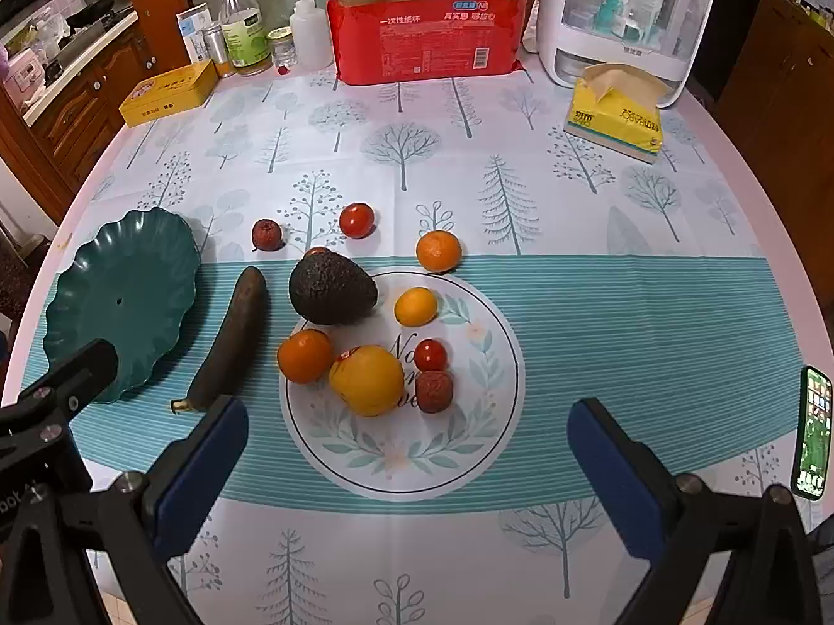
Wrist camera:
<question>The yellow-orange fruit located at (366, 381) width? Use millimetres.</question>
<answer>48 millimetres</answer>
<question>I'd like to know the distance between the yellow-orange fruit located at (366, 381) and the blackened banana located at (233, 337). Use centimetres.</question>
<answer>12.2 centimetres</answer>
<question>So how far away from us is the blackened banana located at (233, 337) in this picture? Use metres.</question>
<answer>0.291 metres</answer>
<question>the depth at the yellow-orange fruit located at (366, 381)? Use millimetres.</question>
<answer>257 millimetres</answer>
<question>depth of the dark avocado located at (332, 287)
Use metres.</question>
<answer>0.290 metres</answer>
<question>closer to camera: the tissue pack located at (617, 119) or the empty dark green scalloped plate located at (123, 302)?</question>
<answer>the empty dark green scalloped plate</answer>
